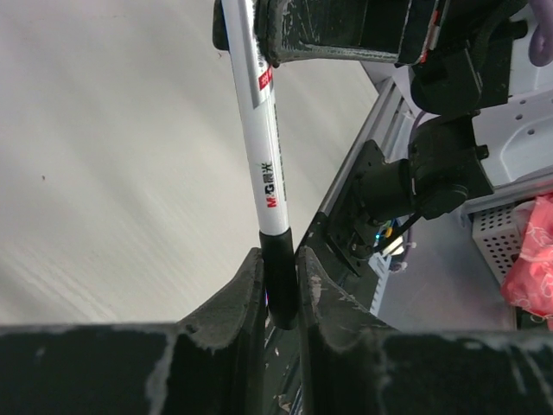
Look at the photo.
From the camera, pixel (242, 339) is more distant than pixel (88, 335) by 1.3 in.
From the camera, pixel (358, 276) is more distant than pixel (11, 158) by 7.6 in.
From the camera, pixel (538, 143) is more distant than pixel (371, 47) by 6.6 in.
